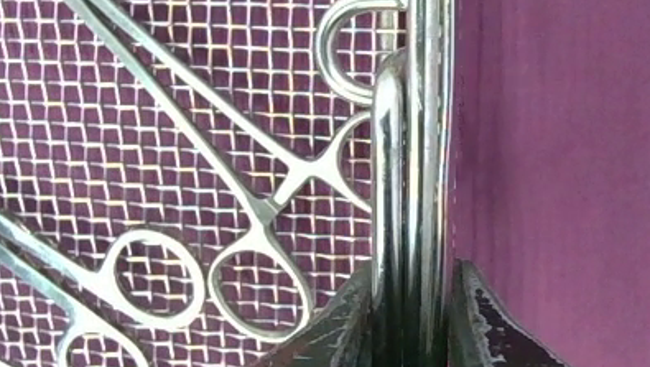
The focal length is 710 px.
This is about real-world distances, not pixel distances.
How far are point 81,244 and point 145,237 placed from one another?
21mm

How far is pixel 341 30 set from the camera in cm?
16.8

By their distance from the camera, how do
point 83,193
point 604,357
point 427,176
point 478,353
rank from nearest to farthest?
point 478,353 < point 427,176 < point 604,357 < point 83,193

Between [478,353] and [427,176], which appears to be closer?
[478,353]

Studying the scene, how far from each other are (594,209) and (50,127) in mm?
140

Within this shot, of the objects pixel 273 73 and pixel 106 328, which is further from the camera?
pixel 106 328

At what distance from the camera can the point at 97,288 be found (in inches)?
7.94

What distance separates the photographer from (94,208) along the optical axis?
0.653 feet

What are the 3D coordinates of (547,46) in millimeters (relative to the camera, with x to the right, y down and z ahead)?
(51, -32, 158)

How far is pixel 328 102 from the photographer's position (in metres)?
0.174

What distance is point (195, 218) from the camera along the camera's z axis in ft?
0.626

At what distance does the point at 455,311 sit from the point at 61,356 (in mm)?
137

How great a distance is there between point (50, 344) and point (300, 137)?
0.097 m

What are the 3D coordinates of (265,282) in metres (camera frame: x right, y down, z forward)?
(-0.015, 0.026, 0.190)

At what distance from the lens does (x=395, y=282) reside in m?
0.119

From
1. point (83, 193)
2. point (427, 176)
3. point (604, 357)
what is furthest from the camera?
point (83, 193)

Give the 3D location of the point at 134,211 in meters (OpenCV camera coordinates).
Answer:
(-0.049, 0.007, 0.196)

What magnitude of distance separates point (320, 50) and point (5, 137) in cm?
9.1

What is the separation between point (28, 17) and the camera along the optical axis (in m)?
0.191

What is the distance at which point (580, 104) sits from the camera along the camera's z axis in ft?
0.523

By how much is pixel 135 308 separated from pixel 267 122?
0.210 ft

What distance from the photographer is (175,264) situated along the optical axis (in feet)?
0.646
